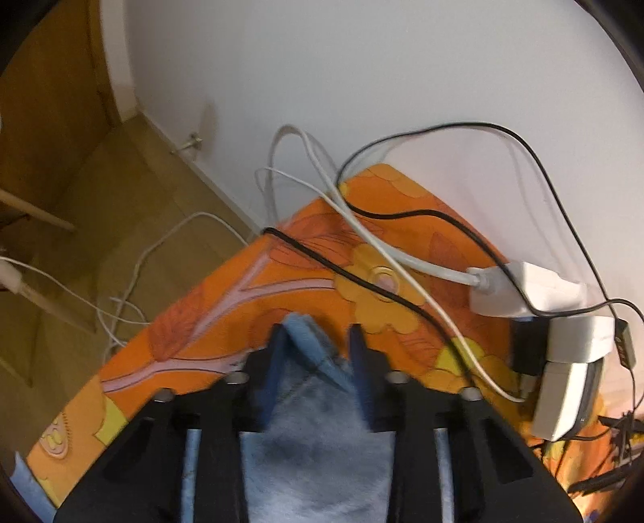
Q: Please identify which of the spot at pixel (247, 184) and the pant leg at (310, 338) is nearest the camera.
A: The pant leg at (310, 338).
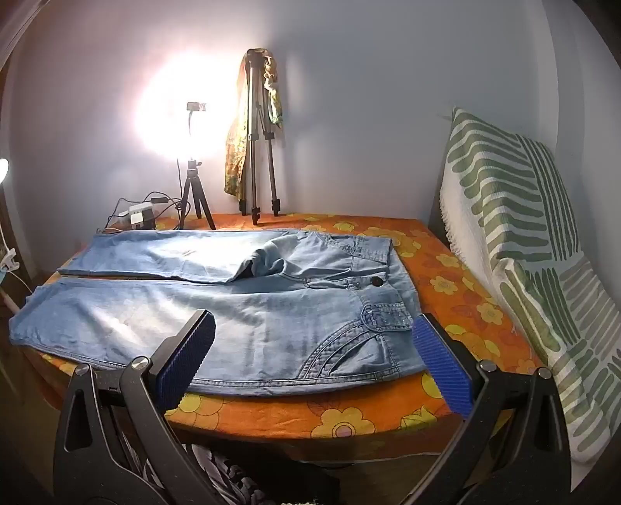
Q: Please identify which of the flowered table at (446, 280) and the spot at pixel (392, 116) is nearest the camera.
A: The flowered table at (446, 280).
